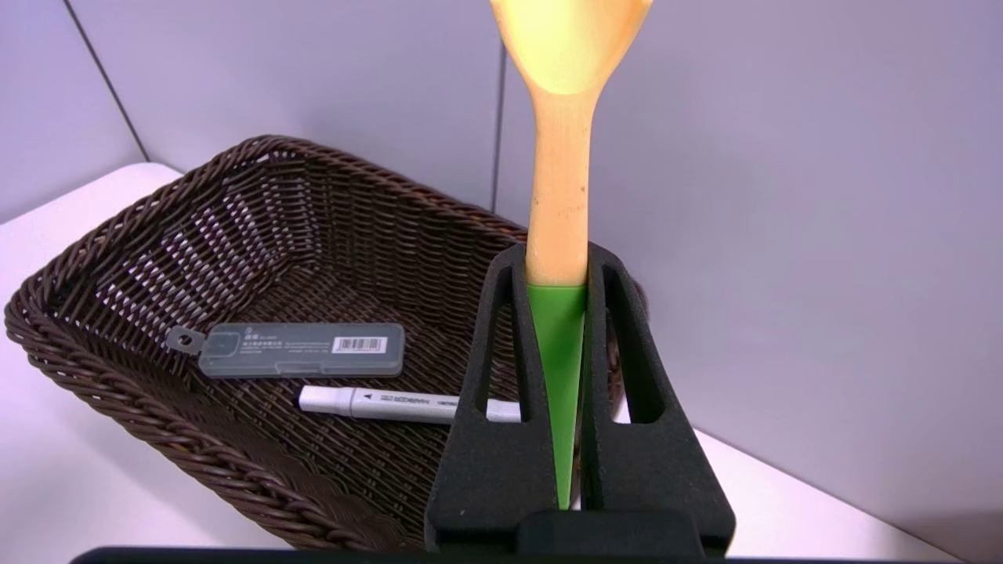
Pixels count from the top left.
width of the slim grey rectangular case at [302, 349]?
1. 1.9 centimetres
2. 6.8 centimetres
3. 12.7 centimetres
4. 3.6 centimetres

4. 3.6 centimetres

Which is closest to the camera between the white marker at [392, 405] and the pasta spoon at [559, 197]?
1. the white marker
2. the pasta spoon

2. the pasta spoon

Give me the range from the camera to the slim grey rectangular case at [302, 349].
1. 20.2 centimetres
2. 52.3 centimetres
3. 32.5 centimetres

3. 32.5 centimetres

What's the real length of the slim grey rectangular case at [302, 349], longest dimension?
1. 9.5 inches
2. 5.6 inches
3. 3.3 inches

2. 5.6 inches

